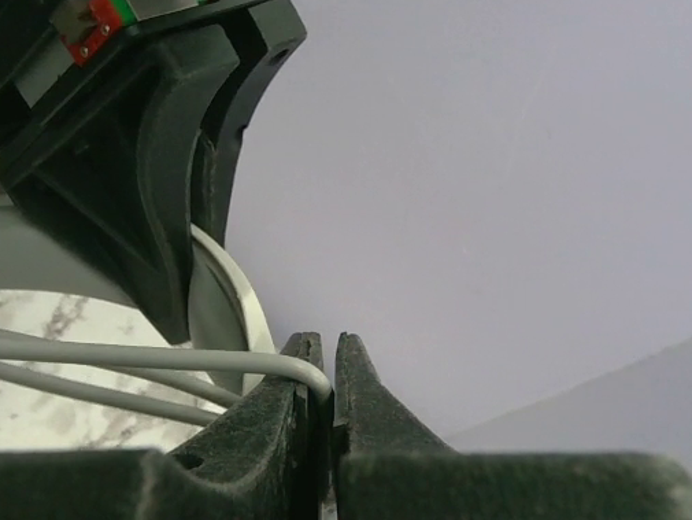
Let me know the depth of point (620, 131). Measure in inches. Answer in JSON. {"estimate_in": 20.9}
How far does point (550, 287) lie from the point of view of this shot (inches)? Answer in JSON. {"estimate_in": 25.6}
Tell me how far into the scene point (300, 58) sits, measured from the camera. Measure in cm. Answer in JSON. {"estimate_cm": 54.4}
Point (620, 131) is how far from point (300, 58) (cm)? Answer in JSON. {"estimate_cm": 29.6}
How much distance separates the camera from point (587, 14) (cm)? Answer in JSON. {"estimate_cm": 47.9}
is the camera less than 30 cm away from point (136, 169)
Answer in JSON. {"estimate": true}
